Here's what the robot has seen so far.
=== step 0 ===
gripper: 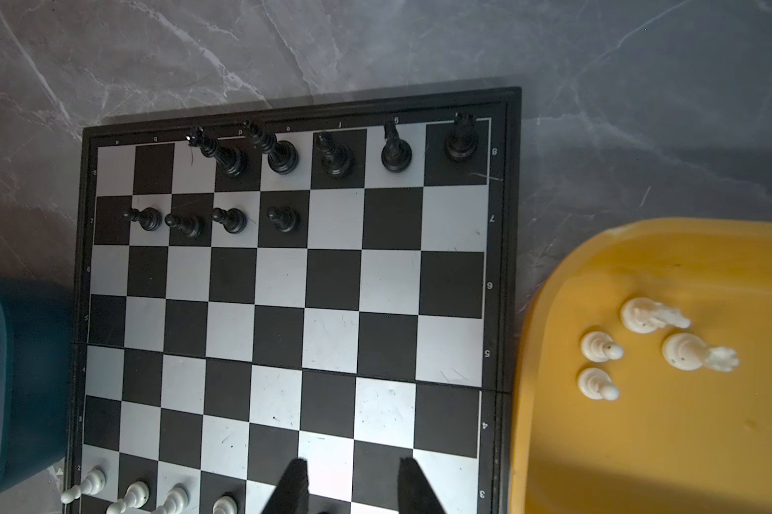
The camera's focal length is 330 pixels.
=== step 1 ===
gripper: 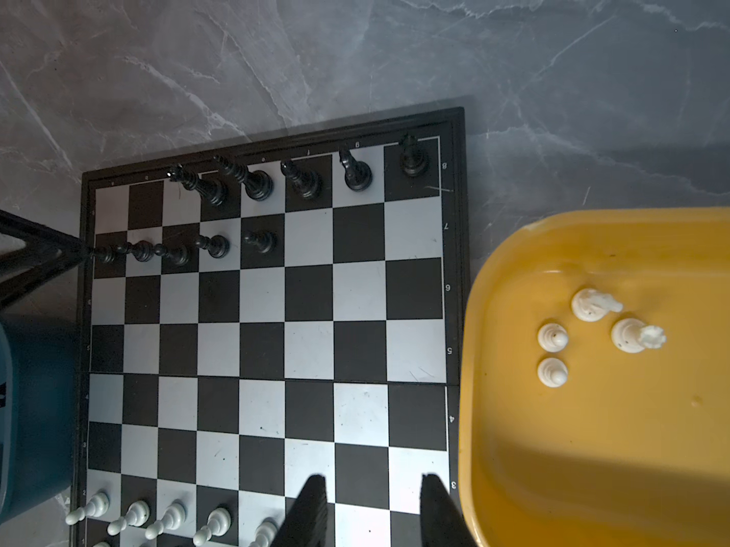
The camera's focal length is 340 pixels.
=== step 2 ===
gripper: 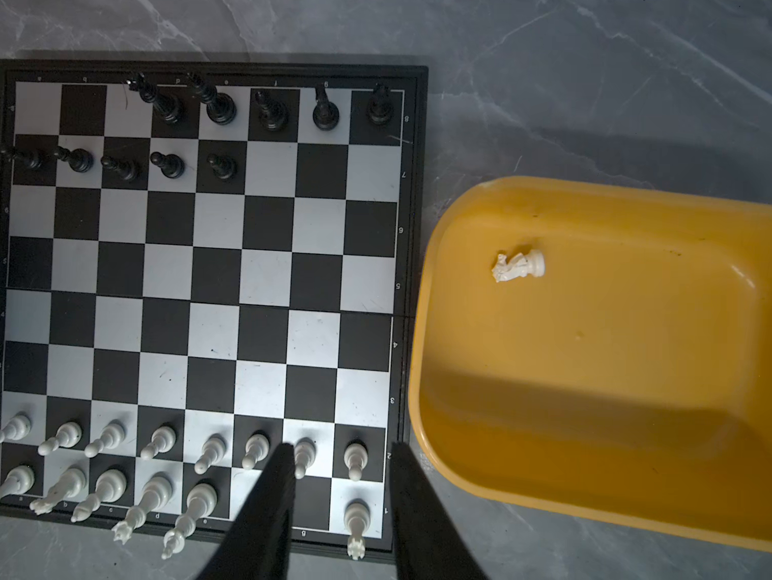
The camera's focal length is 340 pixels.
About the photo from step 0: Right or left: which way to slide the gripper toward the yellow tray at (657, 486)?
right
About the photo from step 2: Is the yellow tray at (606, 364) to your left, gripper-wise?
no
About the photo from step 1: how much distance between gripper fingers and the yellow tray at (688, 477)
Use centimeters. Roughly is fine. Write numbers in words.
twenty centimetres
